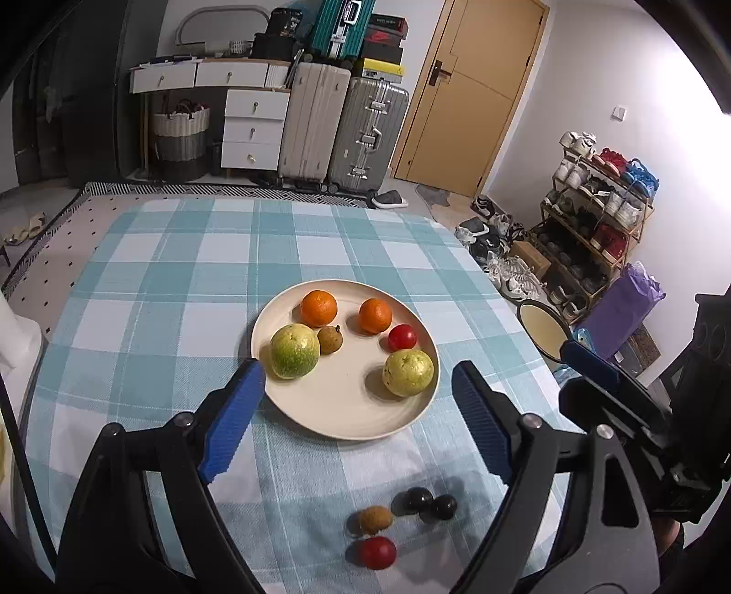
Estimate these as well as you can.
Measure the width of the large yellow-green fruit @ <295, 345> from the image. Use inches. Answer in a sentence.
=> Side to side, the width of the large yellow-green fruit @ <295, 345> is about 1.9in.
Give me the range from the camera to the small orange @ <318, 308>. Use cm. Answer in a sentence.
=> Along the camera's viewing axis, the small orange @ <318, 308> is 32.1cm out.
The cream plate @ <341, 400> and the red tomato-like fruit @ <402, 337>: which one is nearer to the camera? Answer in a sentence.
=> Measured from the camera, the closer of the cream plate @ <341, 400> and the red tomato-like fruit @ <402, 337> is the cream plate.
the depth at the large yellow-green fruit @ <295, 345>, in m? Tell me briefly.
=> The large yellow-green fruit @ <295, 345> sits 0.254m from the camera.
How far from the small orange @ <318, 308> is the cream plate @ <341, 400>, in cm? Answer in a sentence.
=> The Euclidean distance from the cream plate @ <341, 400> to the small orange @ <318, 308> measures 10.8cm.
